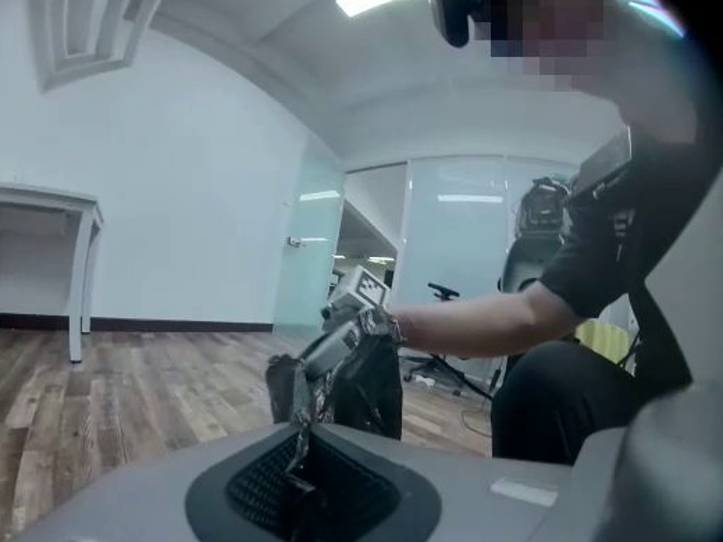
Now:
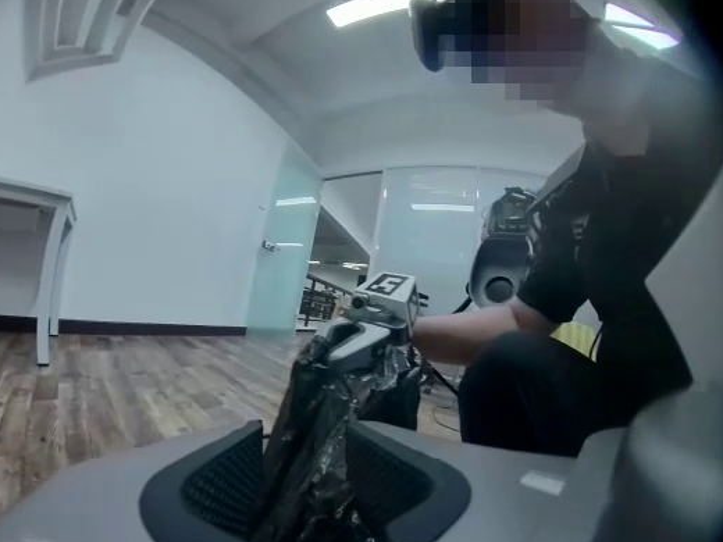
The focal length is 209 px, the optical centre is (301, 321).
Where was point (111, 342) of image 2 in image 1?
[142, 339]
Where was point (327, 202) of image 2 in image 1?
[351, 195]
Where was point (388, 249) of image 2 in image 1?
[415, 243]
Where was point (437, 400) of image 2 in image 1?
[467, 403]
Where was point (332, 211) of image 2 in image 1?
[357, 205]
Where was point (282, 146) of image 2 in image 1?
[304, 141]
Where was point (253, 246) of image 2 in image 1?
[278, 243]
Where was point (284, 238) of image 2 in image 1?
[309, 233]
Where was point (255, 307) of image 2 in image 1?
[281, 304]
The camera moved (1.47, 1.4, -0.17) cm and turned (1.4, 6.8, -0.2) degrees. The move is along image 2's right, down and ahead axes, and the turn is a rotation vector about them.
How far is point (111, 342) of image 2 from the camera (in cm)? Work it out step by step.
Match in image 1: (142, 339)
Lens distortion: too large to triangulate
Depth by eye ≈ 111.3 cm
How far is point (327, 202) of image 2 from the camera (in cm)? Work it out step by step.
Match in image 1: (351, 195)
Lens distortion: too large to triangulate
Depth by eye ≈ 321.2 cm
